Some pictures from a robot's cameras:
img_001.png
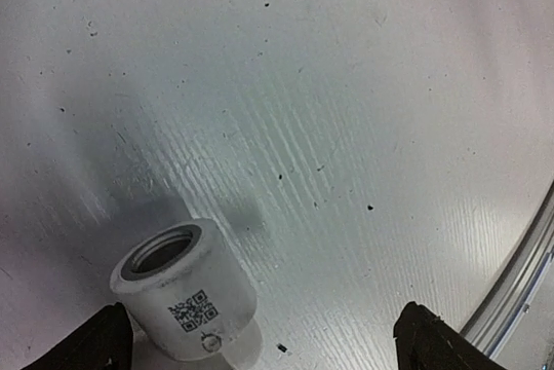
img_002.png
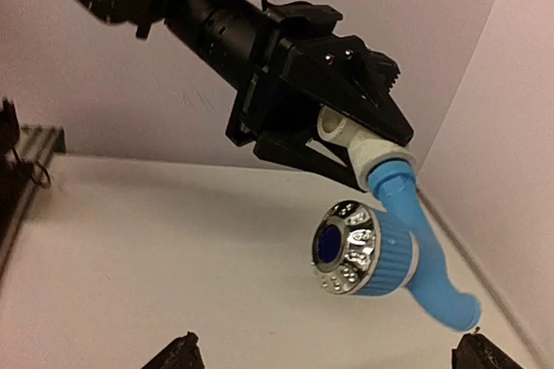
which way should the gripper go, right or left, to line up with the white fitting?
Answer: right
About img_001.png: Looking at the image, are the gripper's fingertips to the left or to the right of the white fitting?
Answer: right
